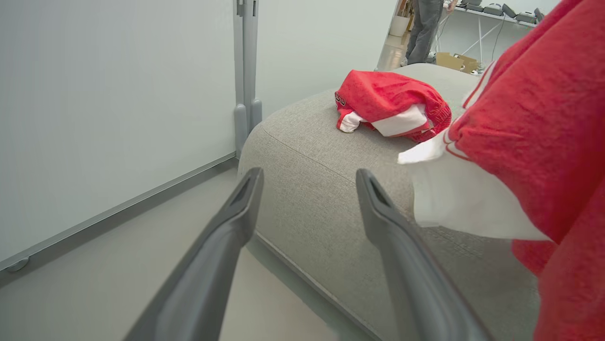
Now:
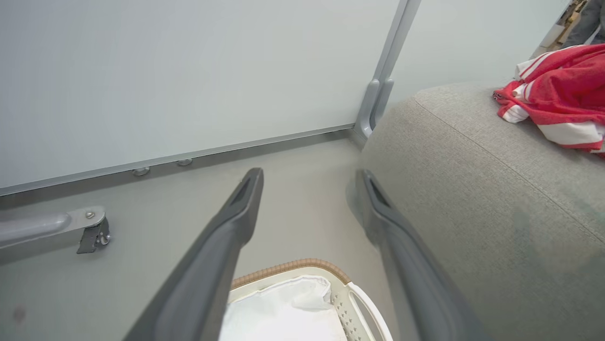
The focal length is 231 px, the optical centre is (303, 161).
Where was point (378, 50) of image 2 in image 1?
[231, 76]
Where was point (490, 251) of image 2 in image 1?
[359, 266]
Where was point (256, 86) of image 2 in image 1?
[84, 148]
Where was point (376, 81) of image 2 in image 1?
[241, 106]
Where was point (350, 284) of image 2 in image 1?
out of view
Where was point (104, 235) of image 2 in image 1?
out of view
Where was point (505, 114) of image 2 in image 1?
[341, 126]
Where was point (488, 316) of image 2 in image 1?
[381, 325]
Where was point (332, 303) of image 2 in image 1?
out of view
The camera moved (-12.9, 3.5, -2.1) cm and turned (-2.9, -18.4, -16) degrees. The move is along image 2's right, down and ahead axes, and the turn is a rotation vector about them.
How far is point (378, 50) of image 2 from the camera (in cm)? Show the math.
In image 1: (231, 76)
Lens distortion: small
Corrected for the turn = (231, 76) rotated by (2.9, 18.4, 16) degrees = (333, 59)
Disparity in x = 333 − 378 = -45 px
Pixels from centre = 333 − 303 = 30 px
Depth = (focal length × move right − pixels from centre × move ahead) ÷ disparity = (231 × (-12.9) − 30 × (-2.1)) ÷ (-45) = (-2979.9 − (-63)) ÷ (-45) = -2916.9 ÷ (-45) = 64.8 cm
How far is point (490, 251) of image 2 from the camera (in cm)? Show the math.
In image 1: (359, 266)
Lens distortion: too large to triangulate
Depth ≈ 31.5 cm
